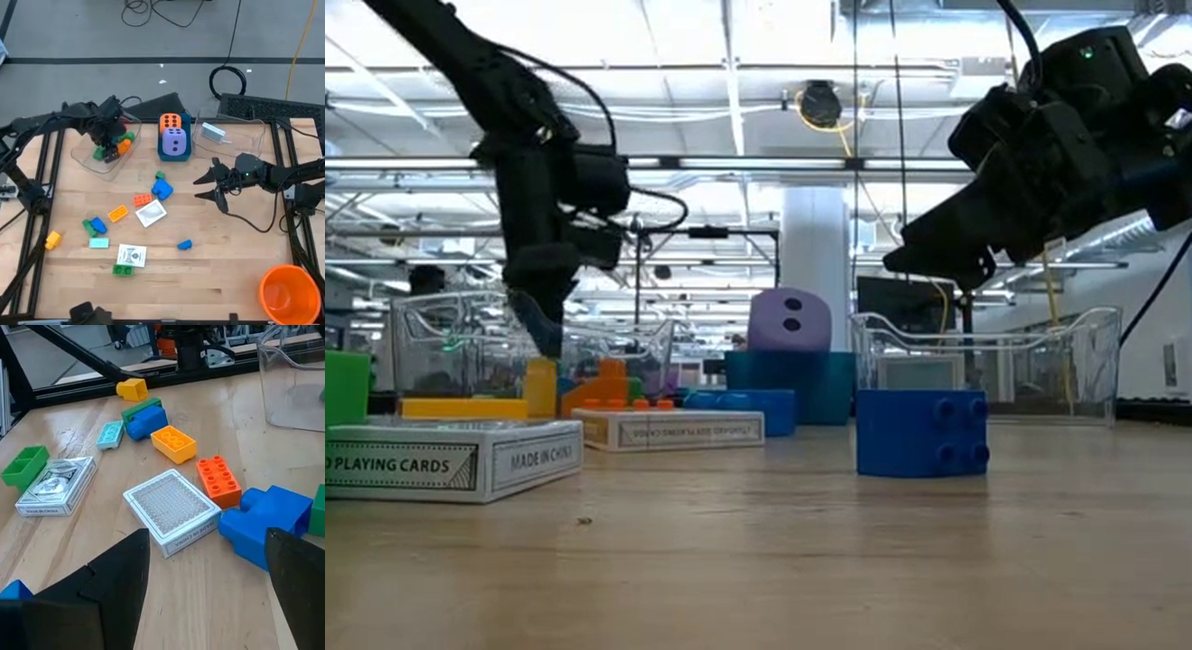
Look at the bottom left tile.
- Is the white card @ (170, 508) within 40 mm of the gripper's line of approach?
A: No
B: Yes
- A
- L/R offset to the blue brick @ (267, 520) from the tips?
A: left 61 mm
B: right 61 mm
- B
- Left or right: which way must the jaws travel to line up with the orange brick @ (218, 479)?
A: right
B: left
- A
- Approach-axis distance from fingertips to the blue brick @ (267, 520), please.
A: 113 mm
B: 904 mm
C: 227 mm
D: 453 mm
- A
